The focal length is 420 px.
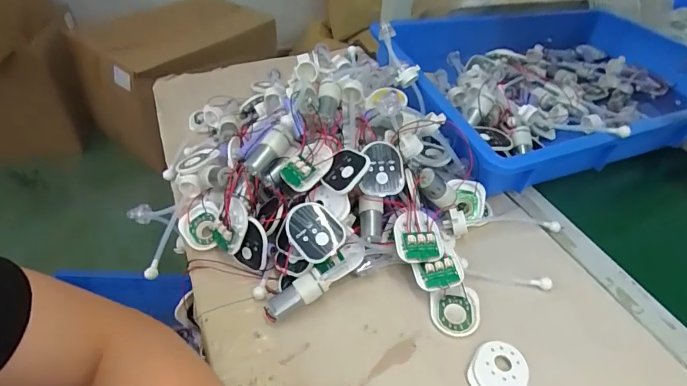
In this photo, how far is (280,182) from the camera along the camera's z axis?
471 millimetres

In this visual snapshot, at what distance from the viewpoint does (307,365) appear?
38.4cm

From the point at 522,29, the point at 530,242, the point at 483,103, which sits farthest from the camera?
the point at 522,29

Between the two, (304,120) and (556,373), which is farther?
(304,120)

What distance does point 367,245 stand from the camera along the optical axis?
0.446 metres

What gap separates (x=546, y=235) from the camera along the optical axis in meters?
0.506

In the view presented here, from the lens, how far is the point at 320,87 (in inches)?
20.07

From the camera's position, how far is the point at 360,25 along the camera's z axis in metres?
2.529

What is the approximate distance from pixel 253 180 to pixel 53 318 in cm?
23.4

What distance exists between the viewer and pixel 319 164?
1.461 ft

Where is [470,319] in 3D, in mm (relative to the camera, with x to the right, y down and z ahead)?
(127, 126, 416)

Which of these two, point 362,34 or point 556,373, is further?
point 362,34

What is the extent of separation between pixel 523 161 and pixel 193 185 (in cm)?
41.3

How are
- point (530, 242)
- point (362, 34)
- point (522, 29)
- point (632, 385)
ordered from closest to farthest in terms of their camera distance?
point (632, 385)
point (530, 242)
point (522, 29)
point (362, 34)

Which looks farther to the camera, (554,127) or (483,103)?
(554,127)

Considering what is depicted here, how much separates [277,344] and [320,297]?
0.206ft

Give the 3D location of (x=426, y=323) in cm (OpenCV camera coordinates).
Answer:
(8.4, 13.1, 41.8)

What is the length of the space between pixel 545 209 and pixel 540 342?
193 mm

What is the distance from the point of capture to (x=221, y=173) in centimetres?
46.6

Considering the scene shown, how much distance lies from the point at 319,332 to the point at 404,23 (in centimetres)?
57.0

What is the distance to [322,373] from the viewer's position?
37.9 cm

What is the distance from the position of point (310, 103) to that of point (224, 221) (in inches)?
6.37

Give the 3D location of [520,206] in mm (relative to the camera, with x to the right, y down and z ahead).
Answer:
(236, 18, 555)
